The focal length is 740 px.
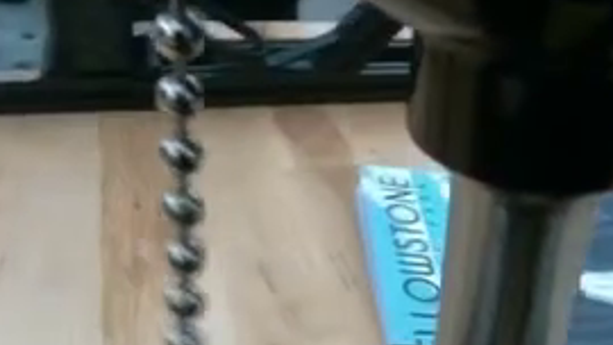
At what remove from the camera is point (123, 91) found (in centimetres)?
44.8

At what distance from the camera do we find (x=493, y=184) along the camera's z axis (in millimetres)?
60

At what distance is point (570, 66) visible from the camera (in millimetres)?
54

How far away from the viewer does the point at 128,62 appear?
1.570ft

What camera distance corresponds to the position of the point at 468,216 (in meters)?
0.064

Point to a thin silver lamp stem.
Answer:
[486,337]

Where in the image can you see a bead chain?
(178, 180)

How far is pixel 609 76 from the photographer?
0.178 feet

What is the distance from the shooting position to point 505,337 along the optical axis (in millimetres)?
65
